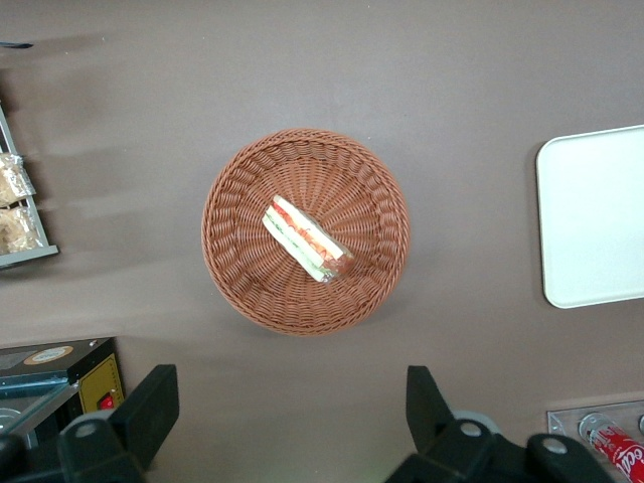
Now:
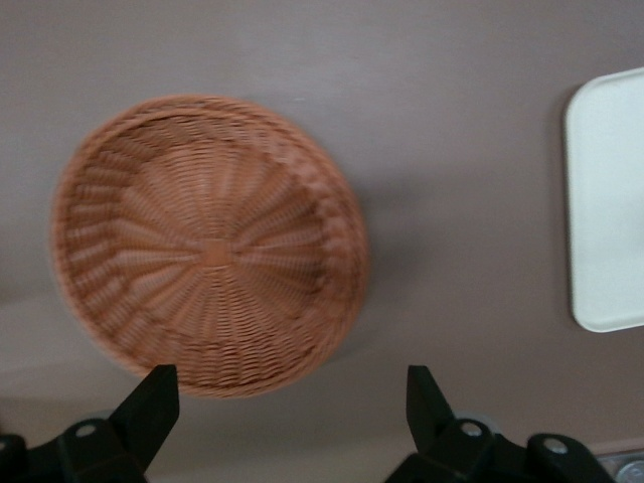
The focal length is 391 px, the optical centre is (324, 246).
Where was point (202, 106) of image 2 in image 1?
[316, 136]
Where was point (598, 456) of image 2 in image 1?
[565, 410]
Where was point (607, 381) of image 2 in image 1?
[570, 349]
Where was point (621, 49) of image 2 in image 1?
[570, 122]
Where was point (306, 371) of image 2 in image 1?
[362, 317]
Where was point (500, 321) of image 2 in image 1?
[495, 298]
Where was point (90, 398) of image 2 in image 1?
[192, 340]
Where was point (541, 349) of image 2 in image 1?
[523, 321]
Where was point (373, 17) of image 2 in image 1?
[419, 92]
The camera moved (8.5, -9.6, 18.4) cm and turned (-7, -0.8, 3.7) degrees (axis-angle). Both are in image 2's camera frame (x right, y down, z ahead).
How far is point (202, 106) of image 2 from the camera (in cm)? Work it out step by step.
In image 1: (316, 136)
Lens distortion: small
Corrected for the turn = (316, 136) rotated by (7, 0.8, -3.7) degrees = (312, 83)
Parallax in x = 312 - 202 = 110 px
Pixels from centre = 312 - 324 = -12 px
Depth = (focal length * move right - pixels from centre * move ahead) / parallax = (391 * 8.5 - (-12) * 18.4) / 110 = (3323.5 - (-220.8)) / 110 = 3544.3 / 110 = 32.2 cm
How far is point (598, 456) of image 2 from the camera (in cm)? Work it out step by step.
In image 1: (565, 410)
Lens distortion: small
Corrected for the turn = (565, 410) rotated by (7, 0.8, -3.7) degrees = (571, 342)
Parallax in y = 342 - 456 = -114 px
Pixels from centre = 342 - 246 = 96 px
Depth = (focal length * move down - pixels from centre * move ahead) / parallax = (391 * (-9.6) - 96 * 18.4) / (-114) = (-3753.6 - 1766.4) / (-114) = -5520 / (-114) = 48.4 cm
